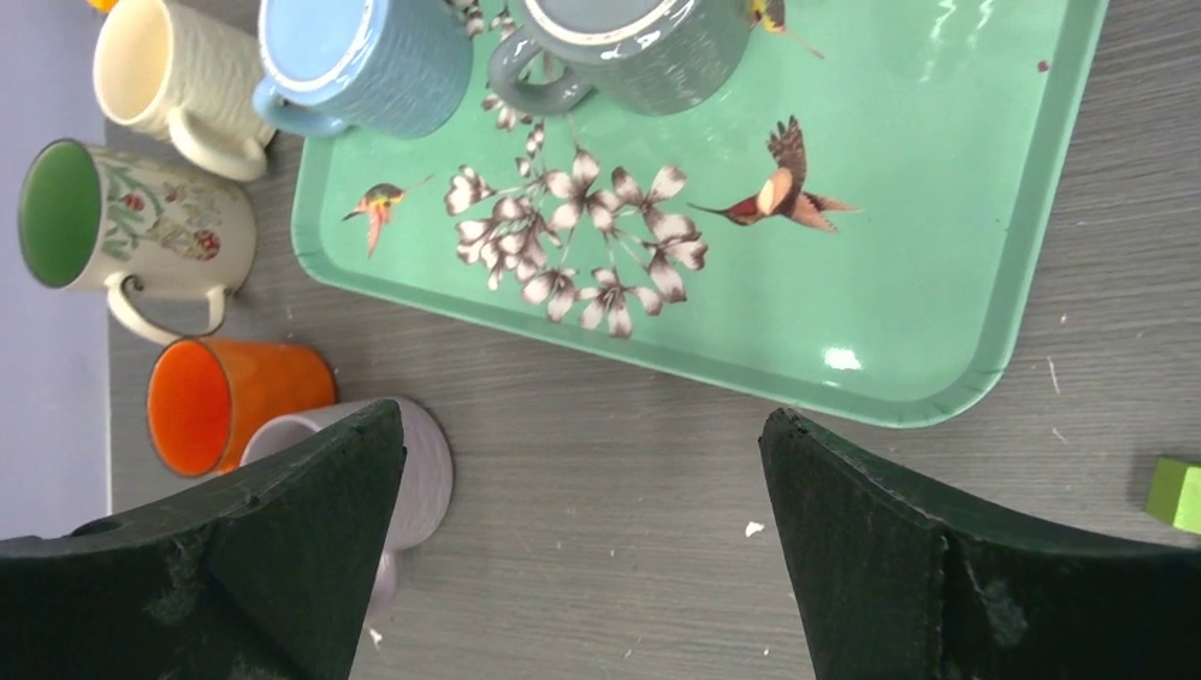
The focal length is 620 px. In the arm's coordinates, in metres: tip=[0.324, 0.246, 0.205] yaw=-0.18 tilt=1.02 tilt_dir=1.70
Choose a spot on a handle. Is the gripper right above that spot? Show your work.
Handle: pixel (540, 99)
Going straight down, the gripper lands at: (745, 406)
Error right in the picture ≈ -0.099 m
Error up in the picture ≈ 0.168 m
Picture right, in the arm's axes = (cos(yaw), sin(yaw)) = (cos(-0.18), sin(-0.18)) = (0.984, -0.179)
Picture up, in the arm's axes = (-sin(yaw), cos(yaw)) = (0.179, 0.984)
Move = error right × picture right + error up × picture up = -0.099 × (0.984, -0.179) + 0.168 × (0.179, 0.984) = (-0.067, 0.183) m
New position = tip + move = (0.324, 0.246) + (-0.067, 0.183) = (0.257, 0.429) m
Distance to move = √((-0.067)² + 0.183²) = 0.195 m
Lined up (within 0.02 m)? 0.195 ≥ 0.02, so no
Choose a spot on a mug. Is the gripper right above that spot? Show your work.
Mug: pixel (131, 223)
Going straight down, the gripper lands at: (745, 406)
Error right in the picture ≈ -0.376 m
Error up in the picture ≈ 0.119 m
Picture right, in the arm's axes = (cos(yaw), sin(yaw)) = (cos(-0.18), sin(-0.18)) = (0.984, -0.179)
Picture up, in the arm's axes = (-sin(yaw), cos(yaw)) = (0.179, 0.984)
Move = error right × picture right + error up × picture up = -0.376 × (0.984, -0.179) + 0.119 × (0.179, 0.984) = (-0.349, 0.184) m
New position = tip + move = (0.324, 0.246) + (-0.349, 0.184) = (-0.025, 0.430) m
Distance to move = √((-0.349)² + 0.184²) = 0.395 m
Lined up (within 0.02 m)? 0.395 ≥ 0.02, so no
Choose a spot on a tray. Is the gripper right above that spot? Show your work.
Tray: pixel (853, 322)
Going straight down, the gripper lands at: (745, 406)
Error right in the picture ≈ 0.054 m
Error up in the picture ≈ 0.041 m
Picture right, in the arm's axes = (cos(yaw), sin(yaw)) = (cos(-0.18), sin(-0.18)) = (0.984, -0.179)
Picture up, in the arm's axes = (-sin(yaw), cos(yaw)) = (0.179, 0.984)
Move = error right × picture right + error up × picture up = 0.054 × (0.984, -0.179) + 0.041 × (0.179, 0.984) = (0.060, 0.031) m
New position = tip + move = (0.324, 0.246) + (0.060, 0.031) = (0.384, 0.277) m
Distance to move = √(0.060² + 0.031²) = 0.068 m
Lined up (within 0.02 m)? 0.068 ≥ 0.02, so no
